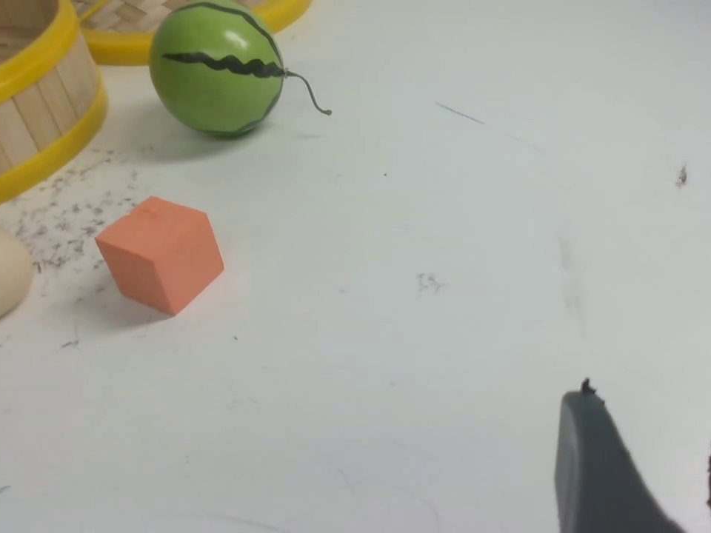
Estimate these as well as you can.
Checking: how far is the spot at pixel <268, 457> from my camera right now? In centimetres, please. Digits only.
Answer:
25.4
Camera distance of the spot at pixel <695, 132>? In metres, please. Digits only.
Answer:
0.372
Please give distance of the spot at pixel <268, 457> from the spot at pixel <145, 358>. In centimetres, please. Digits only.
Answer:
8.0
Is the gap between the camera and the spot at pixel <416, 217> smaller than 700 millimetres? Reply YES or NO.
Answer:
YES
